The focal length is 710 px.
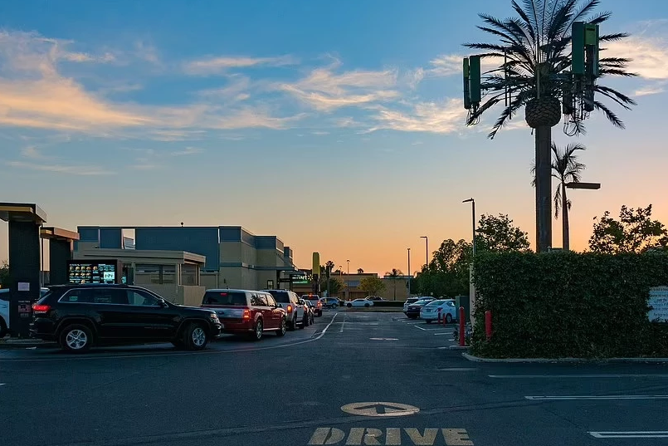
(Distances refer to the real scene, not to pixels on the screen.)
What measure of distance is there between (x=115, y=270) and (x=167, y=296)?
9666 millimetres

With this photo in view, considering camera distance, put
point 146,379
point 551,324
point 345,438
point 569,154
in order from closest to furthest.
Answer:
point 345,438 → point 146,379 → point 551,324 → point 569,154

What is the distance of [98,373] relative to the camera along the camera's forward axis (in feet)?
45.6

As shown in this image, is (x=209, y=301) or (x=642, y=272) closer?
(x=642, y=272)

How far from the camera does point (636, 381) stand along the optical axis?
44.1 ft

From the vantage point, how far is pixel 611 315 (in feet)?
57.6

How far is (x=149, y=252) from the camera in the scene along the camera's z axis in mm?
40910

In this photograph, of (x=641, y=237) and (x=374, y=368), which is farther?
(x=641, y=237)

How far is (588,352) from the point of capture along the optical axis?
17.3 meters

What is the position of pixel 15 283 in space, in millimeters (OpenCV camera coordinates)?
(-9588, 1831, 21721)

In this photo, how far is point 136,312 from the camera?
18528mm

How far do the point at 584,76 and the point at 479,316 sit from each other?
6.63 m

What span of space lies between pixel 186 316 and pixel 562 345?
9.75 metres

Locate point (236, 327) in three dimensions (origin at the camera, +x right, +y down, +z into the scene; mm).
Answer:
(-3203, 3458, 23554)

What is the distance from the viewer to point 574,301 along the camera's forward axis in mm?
17507

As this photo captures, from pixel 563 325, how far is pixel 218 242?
54.5 metres

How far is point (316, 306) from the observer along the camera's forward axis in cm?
5221

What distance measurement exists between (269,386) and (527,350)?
7920 mm

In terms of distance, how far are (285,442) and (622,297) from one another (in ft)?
40.6

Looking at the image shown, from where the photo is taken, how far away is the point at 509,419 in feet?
31.4

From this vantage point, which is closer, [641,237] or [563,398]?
[563,398]

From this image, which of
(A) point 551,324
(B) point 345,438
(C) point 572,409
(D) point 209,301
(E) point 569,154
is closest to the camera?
(B) point 345,438

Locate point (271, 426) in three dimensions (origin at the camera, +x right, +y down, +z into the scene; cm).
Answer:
(-78, 257, 896)
